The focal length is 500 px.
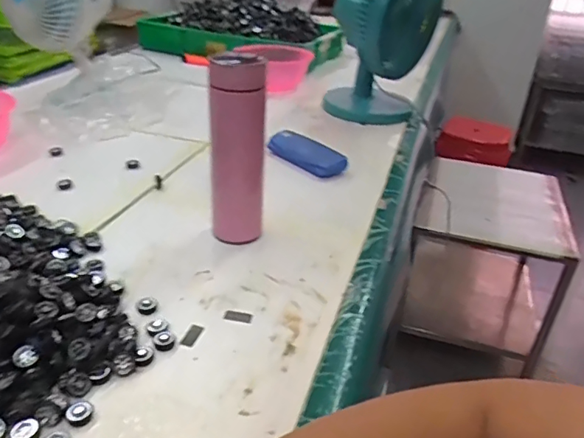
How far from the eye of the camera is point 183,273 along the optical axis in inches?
21.97

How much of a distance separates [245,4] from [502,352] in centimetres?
121.9

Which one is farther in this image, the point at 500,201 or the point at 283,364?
the point at 500,201

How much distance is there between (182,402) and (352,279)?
243 mm

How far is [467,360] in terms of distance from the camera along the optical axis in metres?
1.44

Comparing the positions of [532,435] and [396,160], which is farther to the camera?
[396,160]

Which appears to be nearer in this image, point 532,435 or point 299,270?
point 532,435

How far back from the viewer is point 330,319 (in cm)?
50.6

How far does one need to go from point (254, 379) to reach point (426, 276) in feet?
4.03

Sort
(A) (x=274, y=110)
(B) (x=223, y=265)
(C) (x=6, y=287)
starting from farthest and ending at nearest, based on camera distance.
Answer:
(A) (x=274, y=110) > (B) (x=223, y=265) > (C) (x=6, y=287)

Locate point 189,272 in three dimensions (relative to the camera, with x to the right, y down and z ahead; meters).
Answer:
(-0.115, 0.060, 0.561)

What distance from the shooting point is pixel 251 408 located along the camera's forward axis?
416mm

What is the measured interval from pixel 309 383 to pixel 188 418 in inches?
4.17

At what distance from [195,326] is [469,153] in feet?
5.35

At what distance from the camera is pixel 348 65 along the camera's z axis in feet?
4.87

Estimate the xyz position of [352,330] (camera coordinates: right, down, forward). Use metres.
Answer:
(0.060, 0.111, 0.499)

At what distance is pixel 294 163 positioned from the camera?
82.4cm

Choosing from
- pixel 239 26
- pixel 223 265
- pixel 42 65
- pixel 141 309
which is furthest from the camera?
pixel 42 65

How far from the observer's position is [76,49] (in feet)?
3.23

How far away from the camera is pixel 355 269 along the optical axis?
59.5 cm

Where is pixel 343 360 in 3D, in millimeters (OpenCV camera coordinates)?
(48, 132, 469)

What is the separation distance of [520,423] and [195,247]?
1.354ft

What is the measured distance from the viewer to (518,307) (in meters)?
1.59
